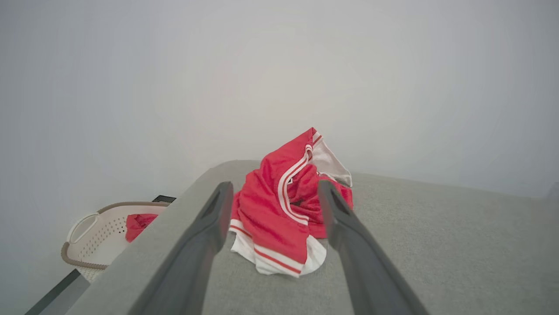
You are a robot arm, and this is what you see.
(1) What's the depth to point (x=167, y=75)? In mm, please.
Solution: About 621 mm from the camera.
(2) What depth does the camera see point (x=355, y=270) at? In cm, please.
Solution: 6.4 cm from the camera.
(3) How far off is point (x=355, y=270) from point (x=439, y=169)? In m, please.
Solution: Roughly 0.714 m in a straight line.
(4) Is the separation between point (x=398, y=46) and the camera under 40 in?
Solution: Yep
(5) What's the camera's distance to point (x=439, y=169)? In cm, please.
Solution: Depth: 61.7 cm.
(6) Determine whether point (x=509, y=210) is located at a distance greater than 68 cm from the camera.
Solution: Nope
